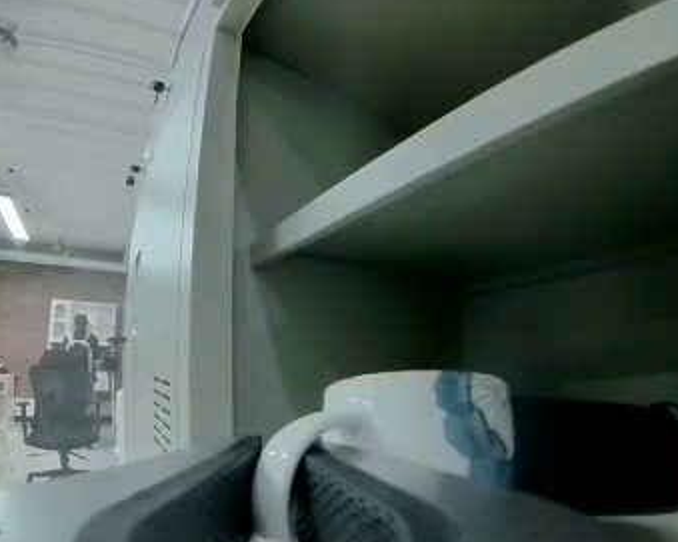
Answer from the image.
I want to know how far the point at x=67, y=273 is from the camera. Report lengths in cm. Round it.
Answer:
331 centimetres
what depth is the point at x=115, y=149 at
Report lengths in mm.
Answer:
2111 millimetres
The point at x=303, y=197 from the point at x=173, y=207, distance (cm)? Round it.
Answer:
12 centimetres
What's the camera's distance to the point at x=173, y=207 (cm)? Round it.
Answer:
23 centimetres
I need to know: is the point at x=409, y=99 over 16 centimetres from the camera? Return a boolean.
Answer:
true
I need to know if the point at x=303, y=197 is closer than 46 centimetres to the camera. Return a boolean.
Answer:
true
